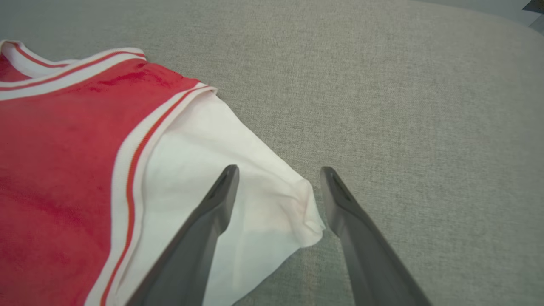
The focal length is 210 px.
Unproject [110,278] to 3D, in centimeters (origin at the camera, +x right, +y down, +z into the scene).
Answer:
(-8.8, 6.9, 11.0)

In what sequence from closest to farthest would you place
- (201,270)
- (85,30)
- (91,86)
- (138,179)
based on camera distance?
(201,270) < (138,179) < (91,86) < (85,30)

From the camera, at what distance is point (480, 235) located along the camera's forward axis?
0.122 metres

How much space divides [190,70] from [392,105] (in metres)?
0.163

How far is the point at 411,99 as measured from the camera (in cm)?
15.7

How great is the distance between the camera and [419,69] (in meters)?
0.168

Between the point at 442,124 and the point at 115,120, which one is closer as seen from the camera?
the point at 115,120

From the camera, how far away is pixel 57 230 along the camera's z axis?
0.368ft

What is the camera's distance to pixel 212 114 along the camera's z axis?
14.1cm

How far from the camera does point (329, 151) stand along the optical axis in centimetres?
14.2

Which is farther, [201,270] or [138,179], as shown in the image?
[138,179]

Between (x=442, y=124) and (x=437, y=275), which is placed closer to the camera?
(x=437, y=275)

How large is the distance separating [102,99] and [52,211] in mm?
74

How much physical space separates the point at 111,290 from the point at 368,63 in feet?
0.764

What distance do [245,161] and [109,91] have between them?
0.363ft

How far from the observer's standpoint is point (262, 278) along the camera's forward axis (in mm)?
115

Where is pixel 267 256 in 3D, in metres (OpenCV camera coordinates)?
(-0.002, 0.059, 0.117)

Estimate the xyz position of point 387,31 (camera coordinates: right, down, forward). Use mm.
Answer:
(107, -111, 187)

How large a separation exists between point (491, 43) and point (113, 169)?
0.322 metres

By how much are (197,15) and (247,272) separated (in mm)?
230

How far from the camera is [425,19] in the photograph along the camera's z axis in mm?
197

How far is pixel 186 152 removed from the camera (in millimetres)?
119

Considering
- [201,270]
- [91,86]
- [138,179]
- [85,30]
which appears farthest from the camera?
[85,30]
